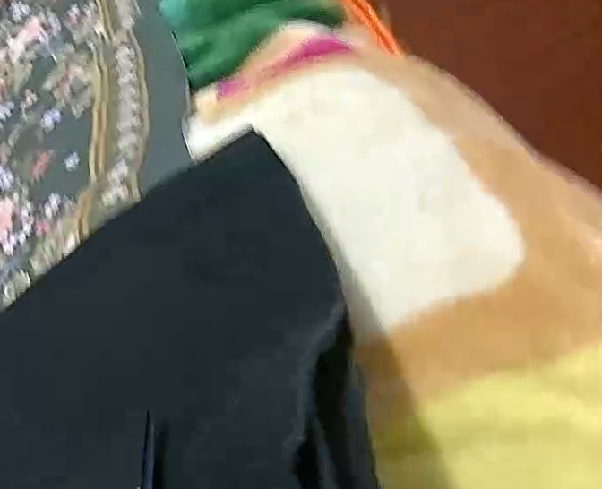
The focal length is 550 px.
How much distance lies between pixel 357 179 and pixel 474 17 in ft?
3.936

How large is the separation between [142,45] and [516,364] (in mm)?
301

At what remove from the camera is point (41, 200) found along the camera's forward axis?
11.03 inches

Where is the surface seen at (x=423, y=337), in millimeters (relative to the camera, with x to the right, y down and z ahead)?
(34, 24, 147)

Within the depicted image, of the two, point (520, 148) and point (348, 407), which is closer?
point (348, 407)

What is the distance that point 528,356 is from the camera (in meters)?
0.139

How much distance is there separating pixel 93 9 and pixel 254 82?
11.18 inches

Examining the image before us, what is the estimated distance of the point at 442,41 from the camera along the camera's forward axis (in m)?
1.176

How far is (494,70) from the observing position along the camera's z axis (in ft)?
3.540

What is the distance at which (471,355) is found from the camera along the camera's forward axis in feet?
0.465

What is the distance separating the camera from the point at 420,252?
165mm

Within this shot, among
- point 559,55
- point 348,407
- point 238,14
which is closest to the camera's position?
point 348,407

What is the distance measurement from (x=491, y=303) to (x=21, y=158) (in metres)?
0.322

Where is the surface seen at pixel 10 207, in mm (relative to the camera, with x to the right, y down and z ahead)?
(-176, -26, 307)

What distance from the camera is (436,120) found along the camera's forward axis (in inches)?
8.00

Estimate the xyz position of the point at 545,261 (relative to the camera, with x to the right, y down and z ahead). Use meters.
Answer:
(0.076, 0.003, 0.160)

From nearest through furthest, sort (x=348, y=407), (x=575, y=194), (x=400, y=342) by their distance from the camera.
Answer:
(x=348, y=407) < (x=400, y=342) < (x=575, y=194)

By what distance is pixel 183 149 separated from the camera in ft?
0.716

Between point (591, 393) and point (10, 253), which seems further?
point (10, 253)

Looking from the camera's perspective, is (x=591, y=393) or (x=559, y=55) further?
(x=559, y=55)

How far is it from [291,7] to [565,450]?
276mm

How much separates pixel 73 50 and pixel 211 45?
0.603ft

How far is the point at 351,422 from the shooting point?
118mm
